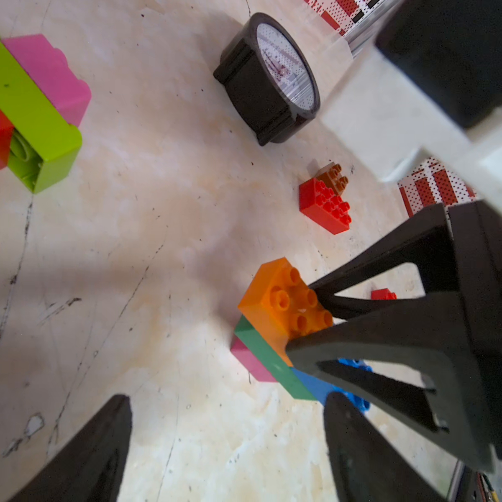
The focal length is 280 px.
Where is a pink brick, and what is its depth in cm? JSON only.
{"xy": [42, 60], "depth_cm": 12.4}
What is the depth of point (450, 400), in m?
0.09
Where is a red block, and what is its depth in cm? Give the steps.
Location: (323, 206)
Edge pixels: (299, 187), (349, 226)
Apparent size = sqrt((349 - 299)^2 + (226 - 187)^2) = 63 px
True size ≈ 6.8 cm
Depth = focal length * true size / apparent size = 280 * 6.8 / 63 = 30.2 cm
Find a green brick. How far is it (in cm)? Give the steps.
Location: (245, 331)
Edge pixels: (238, 323), (306, 399)
Apparent size = sqrt((306 - 238)^2 + (399 - 323)^2) = 102 px
True size ≈ 6.5 cm
Depth = focal length * true size / apparent size = 280 * 6.5 / 102 = 17.8 cm
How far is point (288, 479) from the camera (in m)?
0.19
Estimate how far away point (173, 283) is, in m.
0.17
